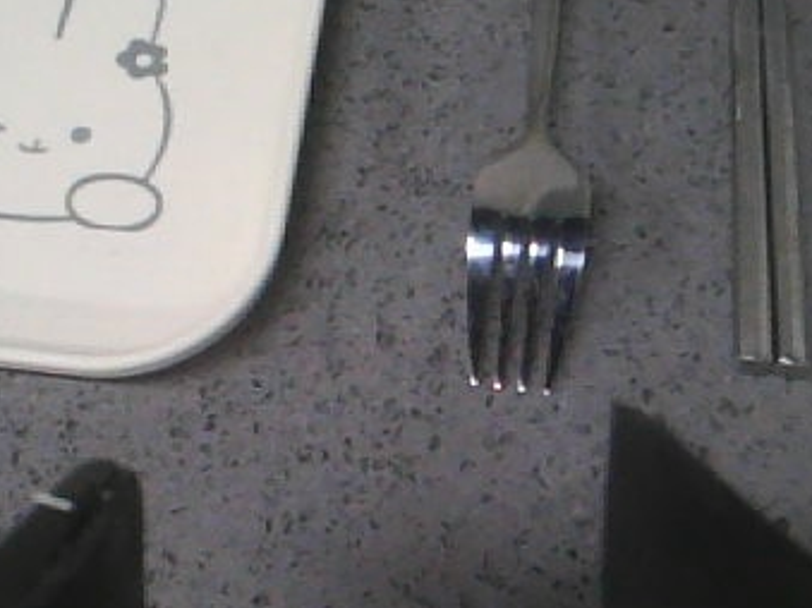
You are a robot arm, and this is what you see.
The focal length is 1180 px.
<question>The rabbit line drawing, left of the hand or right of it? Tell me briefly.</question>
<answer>Left, I think.</answer>
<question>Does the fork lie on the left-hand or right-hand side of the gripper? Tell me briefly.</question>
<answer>Right.</answer>
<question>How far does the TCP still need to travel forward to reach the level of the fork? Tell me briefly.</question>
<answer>0.134 meters.</answer>
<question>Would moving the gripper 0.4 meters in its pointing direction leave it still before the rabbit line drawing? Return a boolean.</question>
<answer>false</answer>
